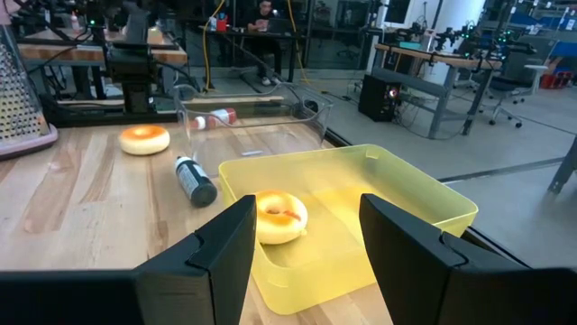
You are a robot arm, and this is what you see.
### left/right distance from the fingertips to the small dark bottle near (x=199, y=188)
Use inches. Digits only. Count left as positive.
4.8

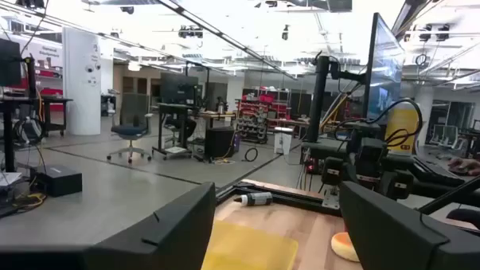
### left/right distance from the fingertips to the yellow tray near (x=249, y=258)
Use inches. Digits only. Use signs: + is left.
0.9

